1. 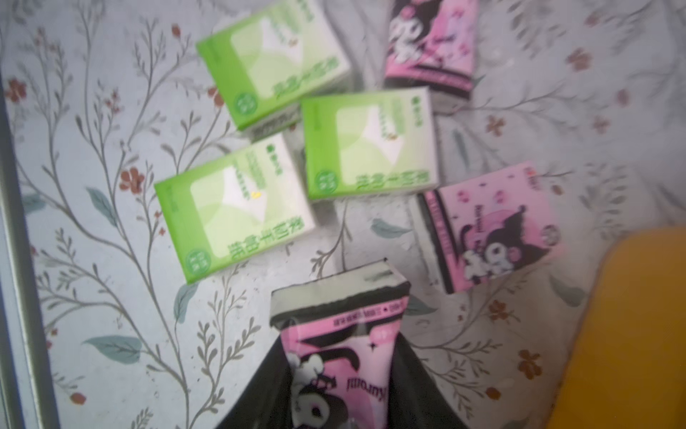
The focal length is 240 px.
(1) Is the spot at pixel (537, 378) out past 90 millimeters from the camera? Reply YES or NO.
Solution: YES.
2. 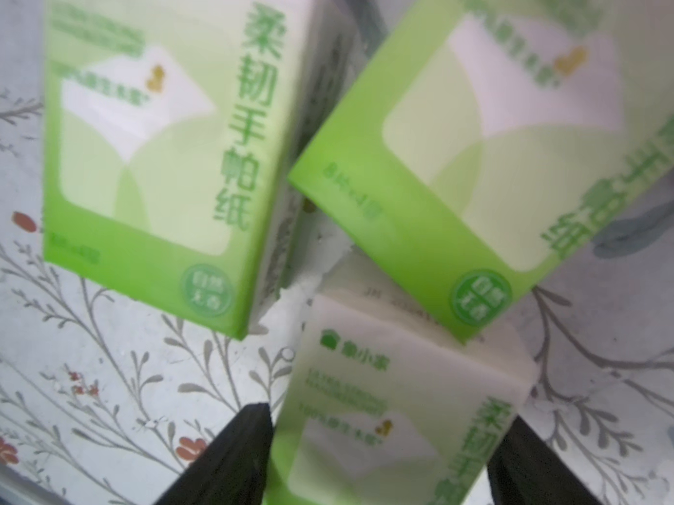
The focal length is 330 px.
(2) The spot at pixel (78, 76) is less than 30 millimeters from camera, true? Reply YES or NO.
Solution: NO.
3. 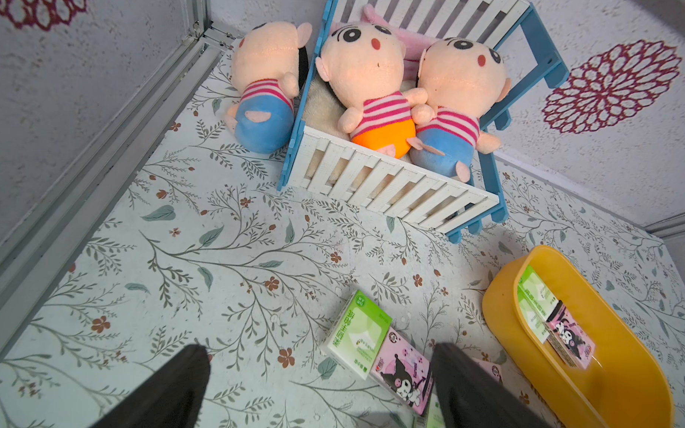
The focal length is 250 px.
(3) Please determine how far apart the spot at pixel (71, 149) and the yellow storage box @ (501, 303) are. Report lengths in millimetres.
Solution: 583 millimeters.
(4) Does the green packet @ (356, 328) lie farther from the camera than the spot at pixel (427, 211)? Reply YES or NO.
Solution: NO.
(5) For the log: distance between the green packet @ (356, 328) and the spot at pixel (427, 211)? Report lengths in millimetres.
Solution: 190 millimeters.
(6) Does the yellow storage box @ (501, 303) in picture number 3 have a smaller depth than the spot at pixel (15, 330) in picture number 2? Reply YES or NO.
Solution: NO.
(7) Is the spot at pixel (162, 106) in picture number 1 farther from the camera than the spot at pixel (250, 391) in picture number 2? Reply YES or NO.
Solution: YES.
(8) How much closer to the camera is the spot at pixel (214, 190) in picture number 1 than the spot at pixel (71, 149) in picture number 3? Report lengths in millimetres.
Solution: 164 millimeters.
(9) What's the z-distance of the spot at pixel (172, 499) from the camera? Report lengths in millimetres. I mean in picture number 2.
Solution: 69 millimeters.
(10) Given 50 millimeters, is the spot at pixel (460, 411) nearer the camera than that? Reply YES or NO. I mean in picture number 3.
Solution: NO.
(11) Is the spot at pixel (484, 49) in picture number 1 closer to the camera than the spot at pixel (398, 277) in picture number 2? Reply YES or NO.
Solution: NO.
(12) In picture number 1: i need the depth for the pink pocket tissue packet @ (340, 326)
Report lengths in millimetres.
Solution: 71 millimeters.
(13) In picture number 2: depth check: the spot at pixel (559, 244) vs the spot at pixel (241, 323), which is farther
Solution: The spot at pixel (241, 323).
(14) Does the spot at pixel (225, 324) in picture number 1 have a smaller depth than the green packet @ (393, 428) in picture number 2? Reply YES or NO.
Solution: NO.
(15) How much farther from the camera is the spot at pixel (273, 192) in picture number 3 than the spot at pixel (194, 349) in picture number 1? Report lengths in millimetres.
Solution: 191 millimeters.
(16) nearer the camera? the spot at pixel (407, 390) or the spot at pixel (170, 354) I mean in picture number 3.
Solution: The spot at pixel (170, 354).
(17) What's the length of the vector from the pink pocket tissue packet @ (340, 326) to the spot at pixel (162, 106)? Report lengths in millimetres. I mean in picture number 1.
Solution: 173 millimeters.
